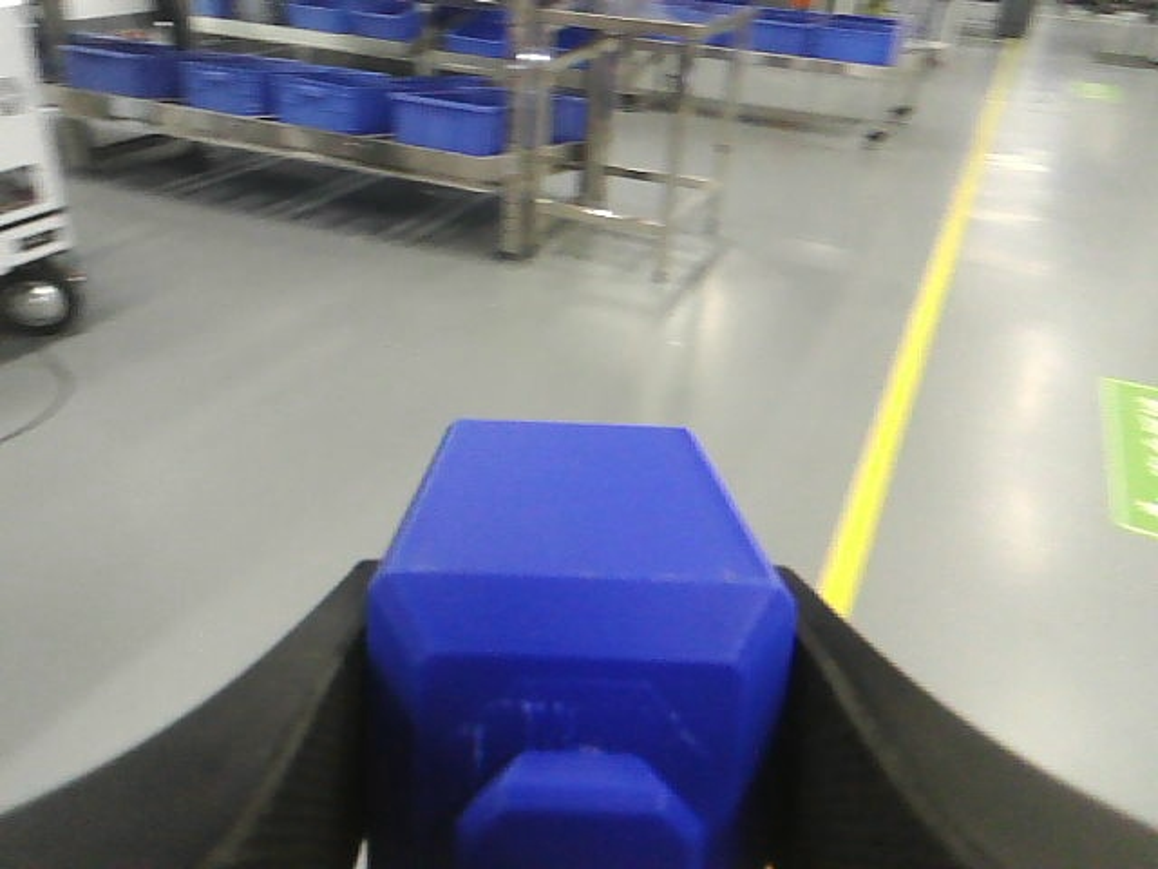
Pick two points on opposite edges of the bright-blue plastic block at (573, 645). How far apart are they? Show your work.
True span ≈ 4.6 cm
Edges: (370, 645), (791, 645)
Span in the image = 791 - 370 = 421 px
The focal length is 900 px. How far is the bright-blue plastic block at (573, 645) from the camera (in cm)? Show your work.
Distance from the camera = focal length × true span / span in the image = 900 × 4.6 / 421 = 9.8 cm
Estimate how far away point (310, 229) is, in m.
3.21
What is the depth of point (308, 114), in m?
3.03
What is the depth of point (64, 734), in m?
1.29
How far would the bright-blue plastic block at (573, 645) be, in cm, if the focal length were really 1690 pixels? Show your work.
Distance from the camera = focal length × true span / span in the image = 1690 × 4.6 / 421 = 18.5 cm
